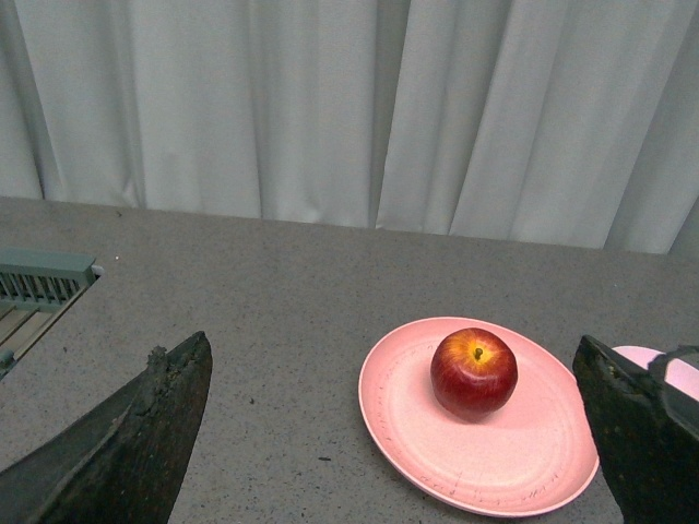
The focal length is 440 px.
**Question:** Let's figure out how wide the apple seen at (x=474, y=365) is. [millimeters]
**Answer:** Approx. 85 millimeters

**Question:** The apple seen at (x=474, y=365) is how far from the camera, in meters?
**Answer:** Approx. 0.395 meters

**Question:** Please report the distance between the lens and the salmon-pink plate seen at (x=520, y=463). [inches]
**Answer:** Approx. 15.3 inches

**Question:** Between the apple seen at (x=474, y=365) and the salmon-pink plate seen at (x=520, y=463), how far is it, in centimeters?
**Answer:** Approx. 9.6 centimeters

